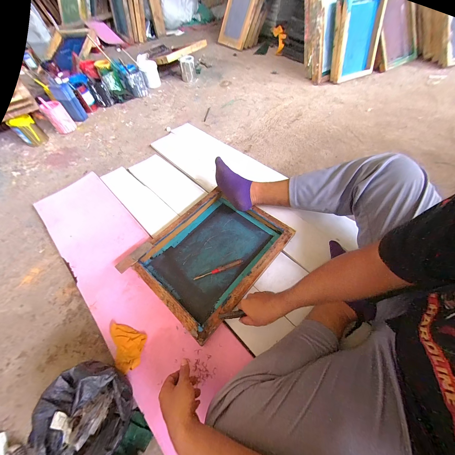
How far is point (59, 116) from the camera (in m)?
1.00
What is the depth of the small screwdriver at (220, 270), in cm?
63.6
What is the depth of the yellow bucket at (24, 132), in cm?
104.5
